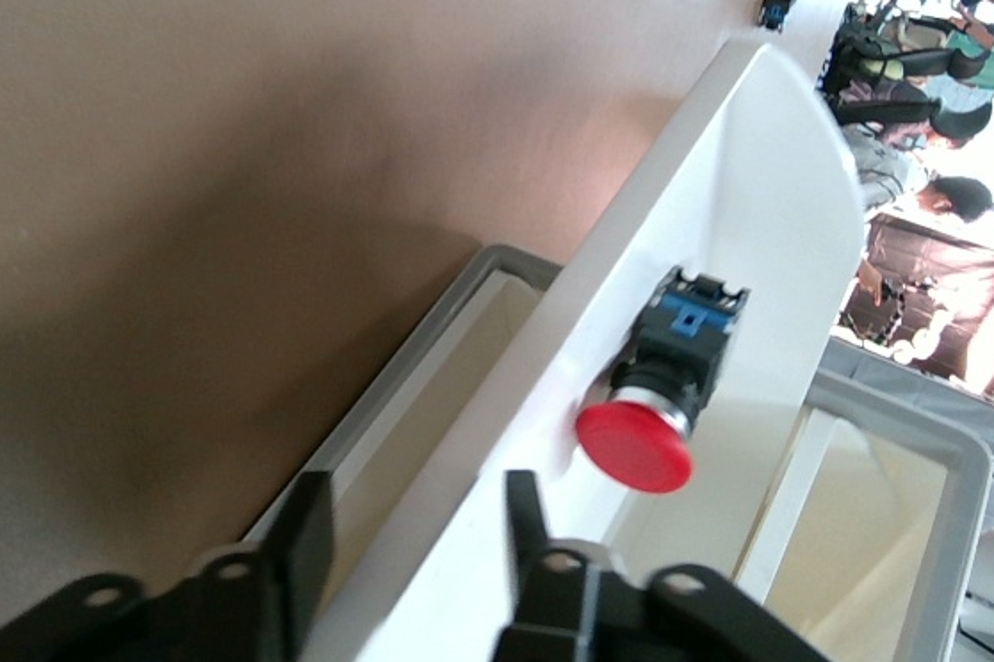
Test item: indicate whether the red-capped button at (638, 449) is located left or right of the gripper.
right
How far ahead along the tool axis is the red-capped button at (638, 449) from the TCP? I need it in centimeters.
6.1
